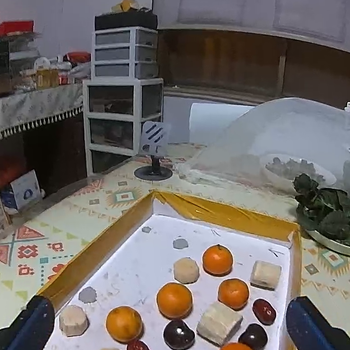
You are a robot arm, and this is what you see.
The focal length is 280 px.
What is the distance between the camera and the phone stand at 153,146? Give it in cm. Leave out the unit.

56.5

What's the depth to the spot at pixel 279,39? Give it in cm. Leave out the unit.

138.0

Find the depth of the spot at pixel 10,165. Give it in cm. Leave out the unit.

137.1

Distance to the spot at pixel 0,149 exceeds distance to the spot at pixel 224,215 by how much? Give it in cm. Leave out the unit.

102.7

